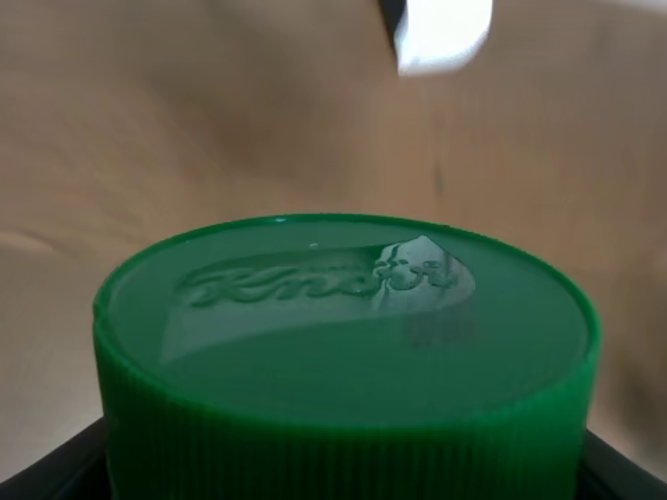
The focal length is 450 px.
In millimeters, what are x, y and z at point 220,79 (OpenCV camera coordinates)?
(-98, -147, 386)

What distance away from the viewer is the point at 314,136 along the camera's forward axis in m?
0.403

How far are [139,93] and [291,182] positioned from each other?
0.144m

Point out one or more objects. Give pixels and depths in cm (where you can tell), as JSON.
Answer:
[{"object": "green lid", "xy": [348, 349]}, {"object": "scanner", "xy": [443, 35], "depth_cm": 40.8}]

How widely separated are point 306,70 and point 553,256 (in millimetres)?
303

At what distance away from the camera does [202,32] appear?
38.7 cm

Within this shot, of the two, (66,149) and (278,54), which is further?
(278,54)

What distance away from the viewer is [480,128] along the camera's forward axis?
452 mm

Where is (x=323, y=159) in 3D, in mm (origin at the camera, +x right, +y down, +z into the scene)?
(-10, -81, 403)

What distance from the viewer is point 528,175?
46.2 centimetres

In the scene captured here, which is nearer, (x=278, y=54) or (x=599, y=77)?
(x=278, y=54)

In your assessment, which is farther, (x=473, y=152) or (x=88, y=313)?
(x=473, y=152)

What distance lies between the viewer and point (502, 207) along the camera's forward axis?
0.448m

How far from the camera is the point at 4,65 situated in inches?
13.42

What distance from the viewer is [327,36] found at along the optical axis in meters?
0.419

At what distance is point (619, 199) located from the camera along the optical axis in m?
0.491

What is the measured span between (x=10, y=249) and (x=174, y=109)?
165 millimetres

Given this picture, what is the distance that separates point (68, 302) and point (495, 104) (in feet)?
1.405
